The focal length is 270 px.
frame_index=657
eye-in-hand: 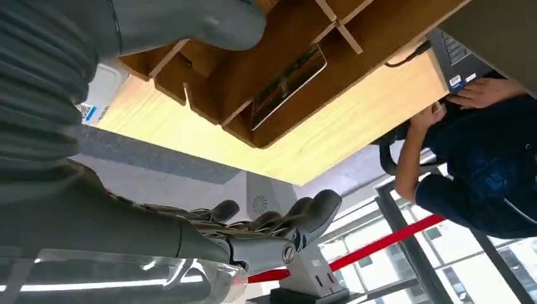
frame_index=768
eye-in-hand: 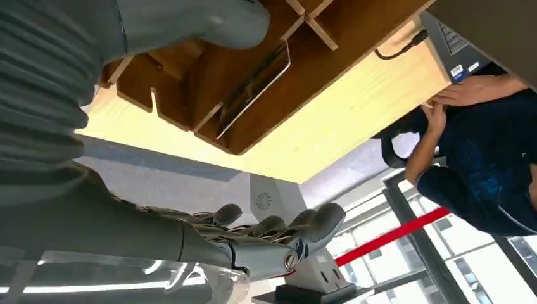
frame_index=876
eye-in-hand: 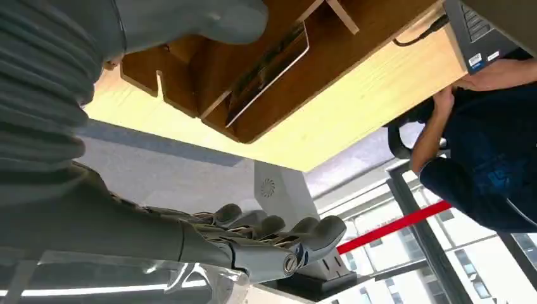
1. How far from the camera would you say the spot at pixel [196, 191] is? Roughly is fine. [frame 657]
2.3 m
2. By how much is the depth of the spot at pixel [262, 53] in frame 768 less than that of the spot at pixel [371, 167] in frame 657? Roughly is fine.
2.6 m
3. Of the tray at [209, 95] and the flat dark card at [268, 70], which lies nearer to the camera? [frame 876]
the flat dark card
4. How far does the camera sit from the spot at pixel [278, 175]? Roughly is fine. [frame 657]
0.6 m
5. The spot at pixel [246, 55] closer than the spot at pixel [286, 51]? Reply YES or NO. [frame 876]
NO
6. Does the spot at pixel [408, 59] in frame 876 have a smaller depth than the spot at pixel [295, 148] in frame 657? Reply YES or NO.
YES
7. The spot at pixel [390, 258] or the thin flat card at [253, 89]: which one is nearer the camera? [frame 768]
the thin flat card at [253, 89]
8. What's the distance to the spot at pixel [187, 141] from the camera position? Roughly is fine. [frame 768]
0.4 m
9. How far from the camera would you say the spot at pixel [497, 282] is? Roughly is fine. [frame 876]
2.4 m
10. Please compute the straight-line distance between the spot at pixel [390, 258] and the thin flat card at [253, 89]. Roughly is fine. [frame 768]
3.3 m
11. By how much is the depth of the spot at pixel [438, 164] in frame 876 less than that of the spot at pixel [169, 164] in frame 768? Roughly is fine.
1.2 m
